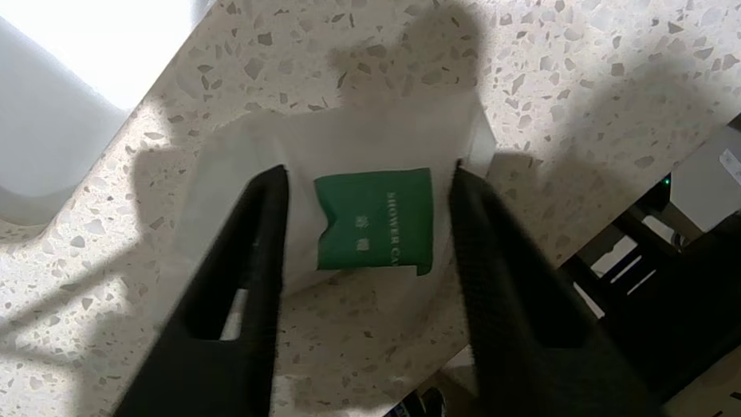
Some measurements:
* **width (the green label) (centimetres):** 2.5
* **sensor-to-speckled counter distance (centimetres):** 13.0
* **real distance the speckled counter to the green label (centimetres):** 6.6
